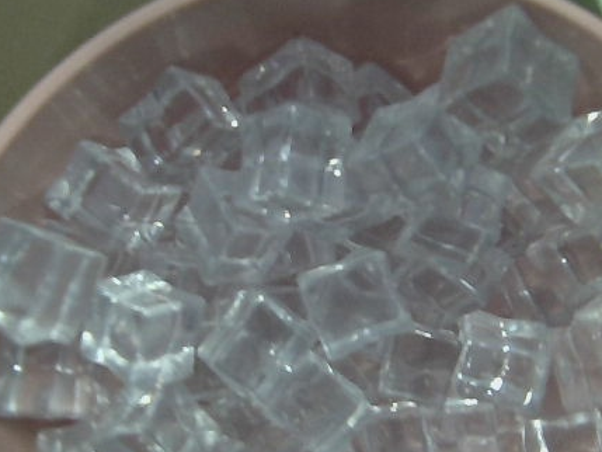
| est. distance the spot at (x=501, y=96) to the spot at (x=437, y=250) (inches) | 1.6 |
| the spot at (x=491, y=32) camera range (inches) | 5.8 |
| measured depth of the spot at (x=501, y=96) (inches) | 6.0 |
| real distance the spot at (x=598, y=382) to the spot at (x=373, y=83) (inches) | 4.0 |
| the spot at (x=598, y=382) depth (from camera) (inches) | 7.0 |
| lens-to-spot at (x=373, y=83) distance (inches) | 6.6 |
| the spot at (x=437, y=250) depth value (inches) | 6.7 |
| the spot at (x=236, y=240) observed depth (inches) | 6.6 |
